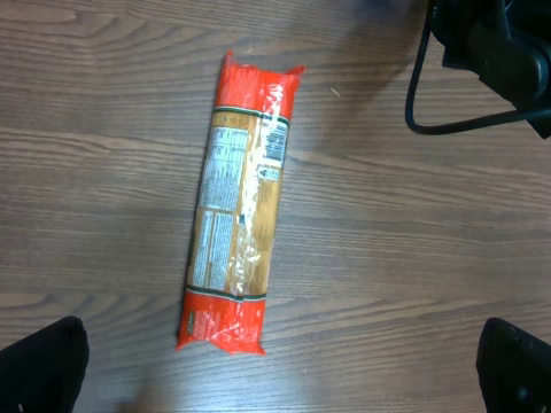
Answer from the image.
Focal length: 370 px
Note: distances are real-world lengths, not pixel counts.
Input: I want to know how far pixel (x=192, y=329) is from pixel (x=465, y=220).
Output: about 33.8 cm
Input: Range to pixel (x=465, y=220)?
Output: about 44.8 cm
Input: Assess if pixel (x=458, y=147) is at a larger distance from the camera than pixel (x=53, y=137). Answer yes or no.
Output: yes
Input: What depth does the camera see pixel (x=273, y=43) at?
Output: about 40.5 cm
